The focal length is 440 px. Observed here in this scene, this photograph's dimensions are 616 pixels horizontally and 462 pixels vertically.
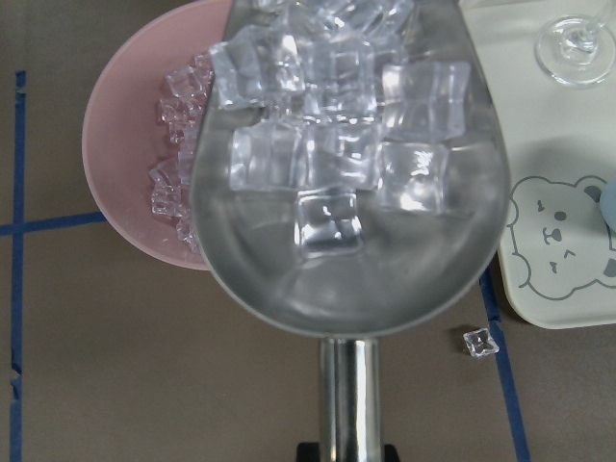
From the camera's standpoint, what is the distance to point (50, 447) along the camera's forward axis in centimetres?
36.0

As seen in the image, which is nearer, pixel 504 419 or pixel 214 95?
pixel 214 95

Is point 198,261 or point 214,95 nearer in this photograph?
point 214,95

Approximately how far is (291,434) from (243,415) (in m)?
0.04

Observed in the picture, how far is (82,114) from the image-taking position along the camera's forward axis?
418 mm

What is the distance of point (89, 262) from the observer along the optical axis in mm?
388

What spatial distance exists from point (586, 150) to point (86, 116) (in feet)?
1.32

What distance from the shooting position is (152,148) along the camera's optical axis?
1.150ft

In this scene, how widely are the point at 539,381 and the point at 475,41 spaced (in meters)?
0.30

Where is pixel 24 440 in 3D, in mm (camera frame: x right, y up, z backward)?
(-234, -173, -363)

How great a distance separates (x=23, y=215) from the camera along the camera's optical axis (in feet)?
1.32

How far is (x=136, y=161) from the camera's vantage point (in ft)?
1.13

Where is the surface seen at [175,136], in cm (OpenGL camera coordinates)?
(-10.6, 7.5, -35.5)

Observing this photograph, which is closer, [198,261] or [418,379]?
[198,261]

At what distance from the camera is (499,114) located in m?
0.39

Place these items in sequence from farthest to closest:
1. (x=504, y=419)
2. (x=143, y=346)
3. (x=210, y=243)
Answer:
(x=143, y=346) > (x=504, y=419) > (x=210, y=243)

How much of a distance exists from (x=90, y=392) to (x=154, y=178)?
7.28 inches

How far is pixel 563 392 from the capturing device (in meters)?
0.34

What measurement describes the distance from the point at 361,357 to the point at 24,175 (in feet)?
1.32

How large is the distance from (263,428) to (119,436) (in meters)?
0.12

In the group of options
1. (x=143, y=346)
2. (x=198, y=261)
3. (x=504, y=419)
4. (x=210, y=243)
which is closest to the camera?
(x=210, y=243)

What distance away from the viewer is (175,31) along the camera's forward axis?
0.33m

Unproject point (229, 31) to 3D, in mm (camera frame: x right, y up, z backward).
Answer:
(-31, 77, -172)
